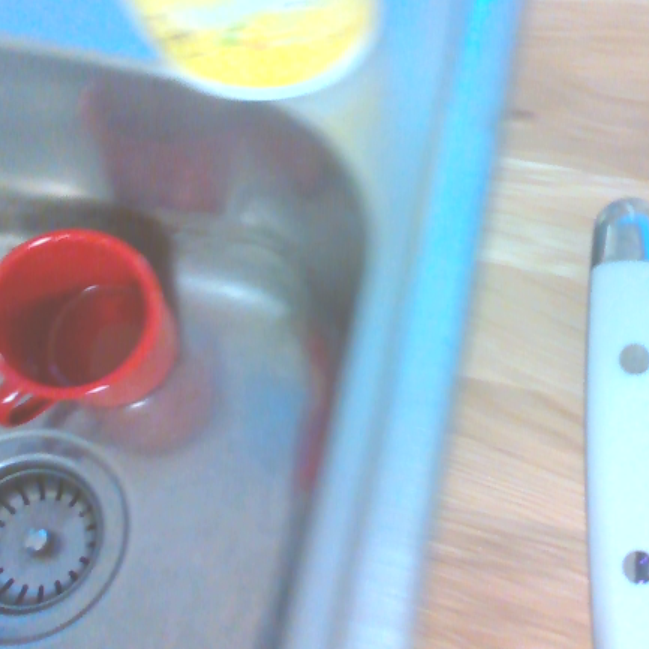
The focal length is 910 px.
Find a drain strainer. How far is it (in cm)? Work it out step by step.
Location: (32, 528)
Edges: (30, 469), (30, 610)
Size in the image = 610 − 469 = 141 px
True size ≈ 7.9 cm
Depth = focal length × true size / size in the image = 910 × 7.9 / 141 = 51.0 cm
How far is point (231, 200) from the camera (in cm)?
48.7
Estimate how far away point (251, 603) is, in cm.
50.2
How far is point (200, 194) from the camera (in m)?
0.49
